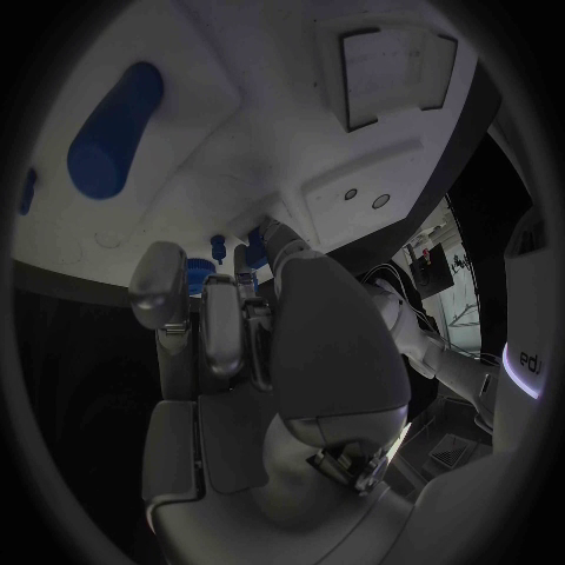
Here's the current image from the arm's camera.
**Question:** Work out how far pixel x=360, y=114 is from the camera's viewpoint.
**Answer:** 5.1 cm.

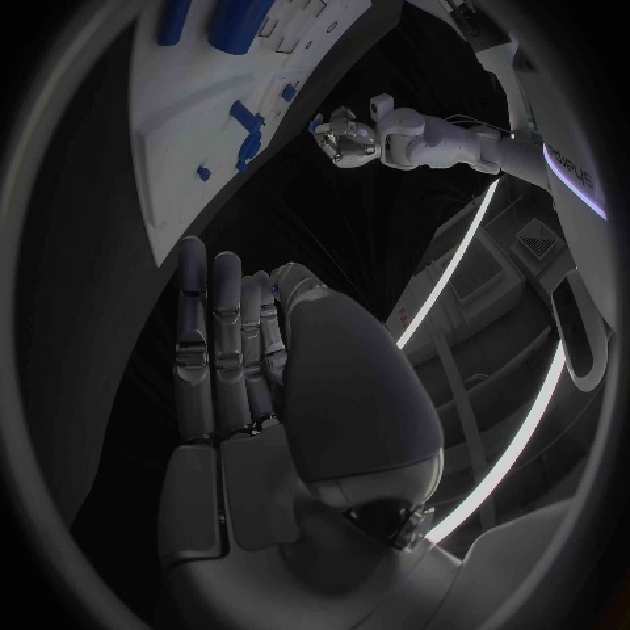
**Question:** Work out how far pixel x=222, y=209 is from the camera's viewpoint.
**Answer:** 40.1 cm.

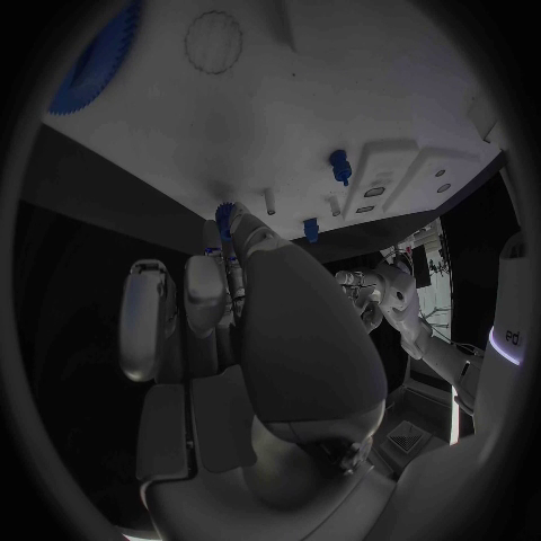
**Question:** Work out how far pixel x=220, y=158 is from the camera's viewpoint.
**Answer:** 8.9 cm.

